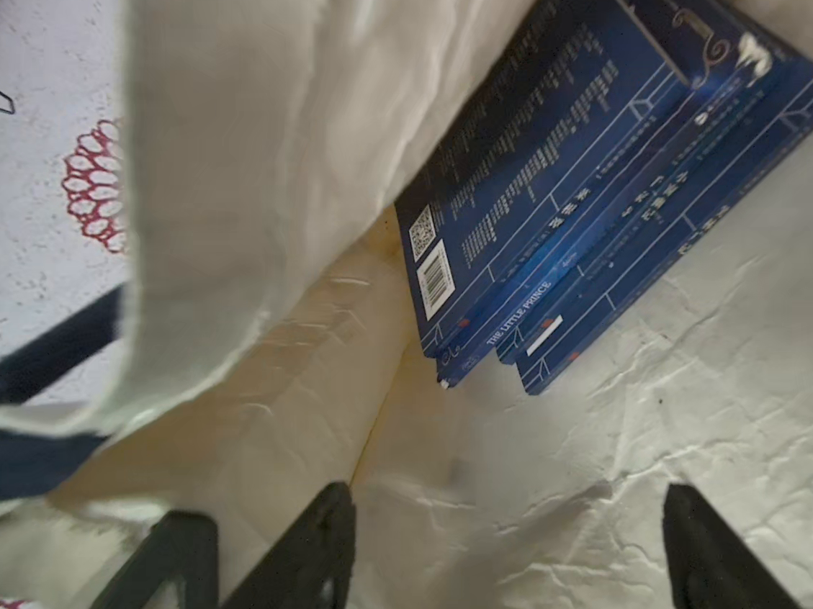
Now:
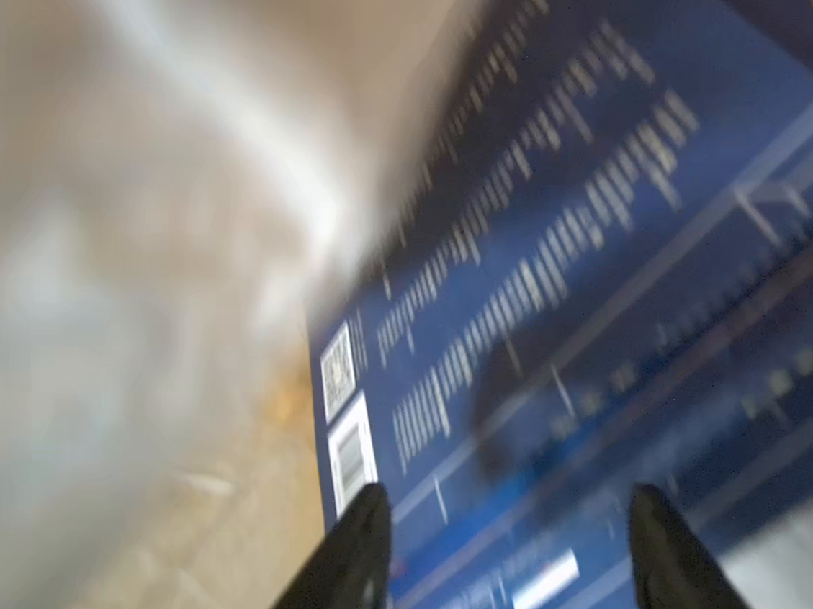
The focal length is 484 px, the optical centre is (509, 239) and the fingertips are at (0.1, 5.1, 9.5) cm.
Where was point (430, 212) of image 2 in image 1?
[485, 129]
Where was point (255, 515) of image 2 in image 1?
[379, 300]
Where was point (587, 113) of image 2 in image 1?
[572, 69]
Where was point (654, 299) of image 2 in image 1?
[594, 155]
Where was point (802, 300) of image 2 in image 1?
[654, 147]
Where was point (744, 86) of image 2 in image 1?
[637, 55]
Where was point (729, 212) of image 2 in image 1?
[624, 112]
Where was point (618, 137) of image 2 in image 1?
[585, 81]
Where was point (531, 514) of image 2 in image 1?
[539, 274]
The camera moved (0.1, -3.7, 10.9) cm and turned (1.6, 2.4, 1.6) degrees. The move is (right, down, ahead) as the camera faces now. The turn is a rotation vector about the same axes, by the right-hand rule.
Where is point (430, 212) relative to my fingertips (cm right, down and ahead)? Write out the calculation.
Same point in image 1: (485, 129)
Lens distortion: small, but non-square pixels can throw off triangulation
Depth ≈ 15.3 cm
Right of the camera = (x - centre x) · depth / focal length = (430 - 509) · 15.3 / 484 = -2.5 cm
Down from the camera = (y - centre y) · depth / focal length = (212 - 239) · 15.3 / 484 = -0.9 cm
From the fingertips = (right, down, depth) - fingertips = (-2.5, -0.9, 15.3) - (0.1, 5.1, 9.5) = (-2.6, -6.0, 5.8) cm
Would closing now pinch that exact spot? no
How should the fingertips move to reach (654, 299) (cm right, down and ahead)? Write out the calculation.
Same point in image 1: (594, 155)
Lens distortion: small, but non-square pixels can throw off triangulation
Depth ≈ 9.8 cm
Right of the camera = (x - centre x) · depth / focal length = (654 - 509) · 9.8 / 484 = 2.9 cm
Down from the camera = (y - centre y) · depth / focal length = (299 - 239) · 9.8 / 484 = 1.2 cm
From the fingertips = (right, down, depth) - fingertips = (2.9, 1.2, 9.8) - (0.1, 5.1, 9.5) = (2.8, -3.9, 0.3) cm
Would closing now pinch that exact spot? no
